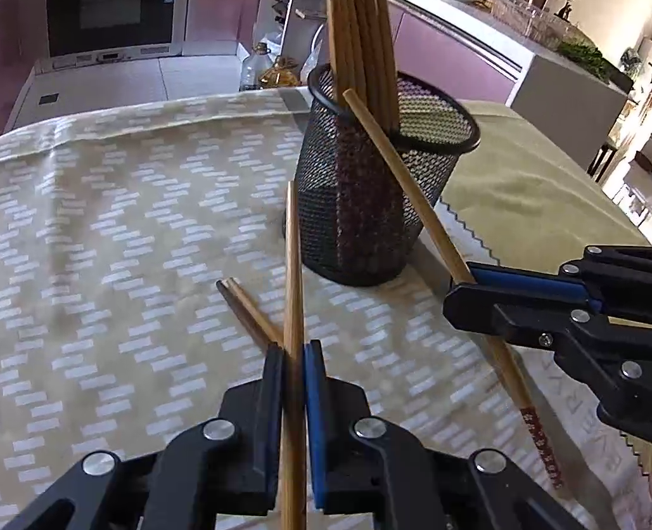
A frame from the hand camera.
1. If I drew a straight line from the patterned tablecloth @ [67, 255] to the holder @ [371, 217], how long would it be (m)?
0.163m.
2. Estimate the distance between the camera and the holder @ [371, 217]. [m]
0.187m.
3. If you stretched a string from the spot at pixel [425, 336] straight to the wooden chopstick @ [293, 255], how long would it be (m)?
0.098m.
